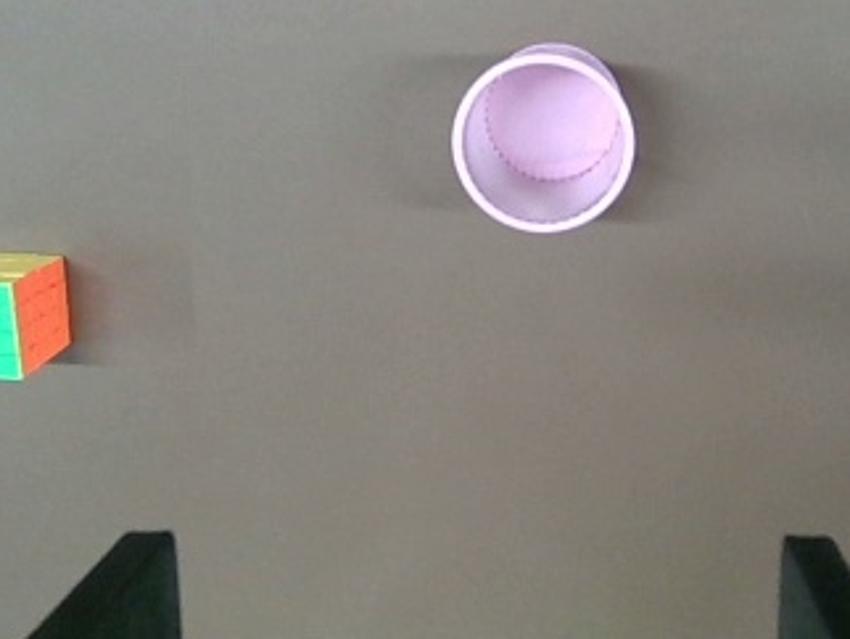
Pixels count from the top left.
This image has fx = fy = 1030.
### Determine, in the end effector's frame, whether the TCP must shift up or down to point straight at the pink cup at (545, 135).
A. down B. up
B

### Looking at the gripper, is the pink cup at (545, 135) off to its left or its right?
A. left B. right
B

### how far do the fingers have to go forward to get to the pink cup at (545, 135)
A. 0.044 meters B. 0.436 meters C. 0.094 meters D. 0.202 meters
B

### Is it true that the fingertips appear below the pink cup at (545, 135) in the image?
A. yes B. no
A

